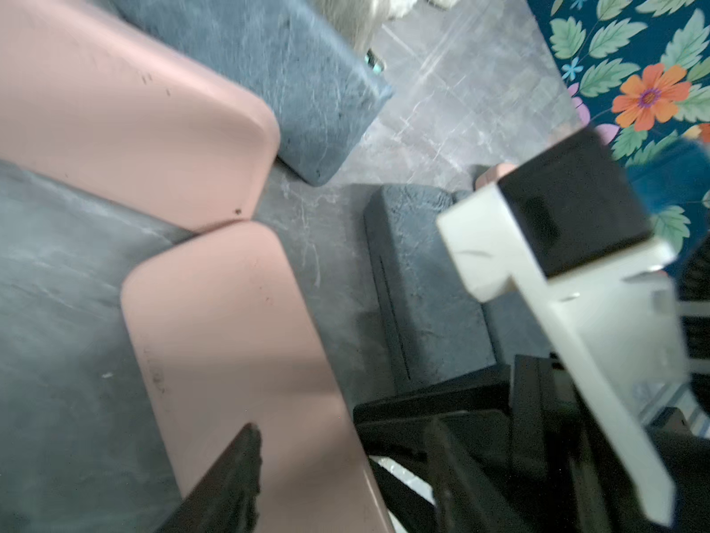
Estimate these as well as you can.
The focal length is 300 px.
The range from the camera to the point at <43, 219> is 14 cm.
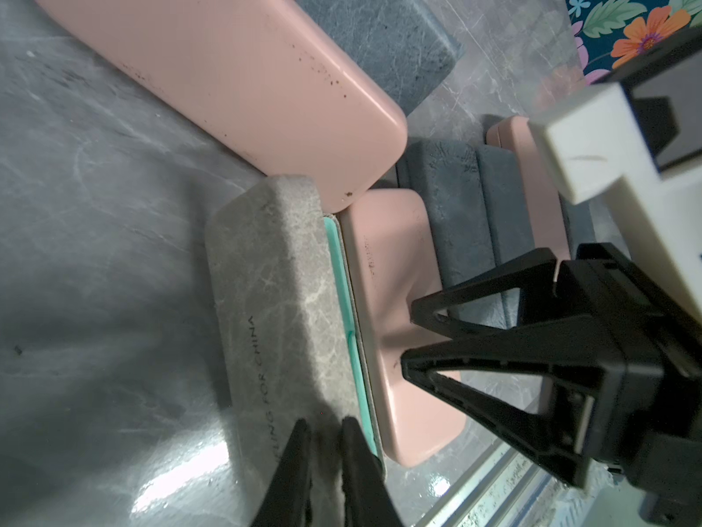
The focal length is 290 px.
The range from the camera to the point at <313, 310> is 10 cm.
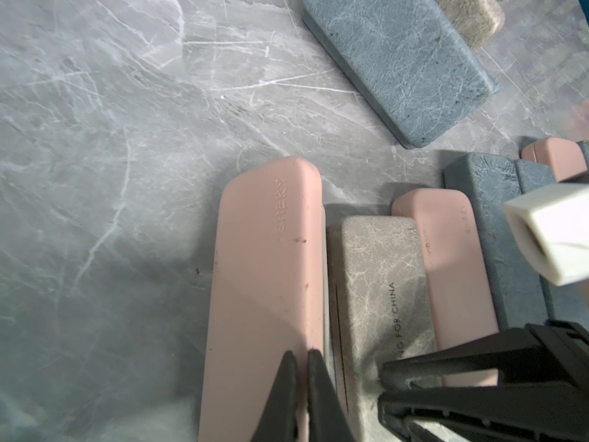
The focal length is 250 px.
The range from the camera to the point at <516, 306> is 19 cm.
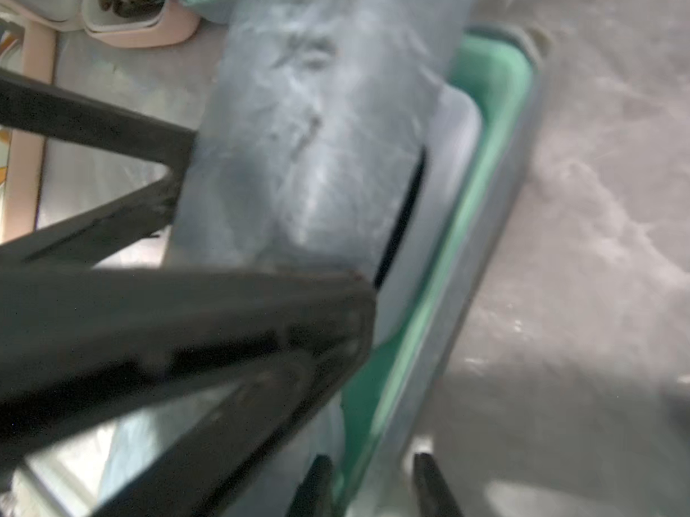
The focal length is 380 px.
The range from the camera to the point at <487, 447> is 9 cm.
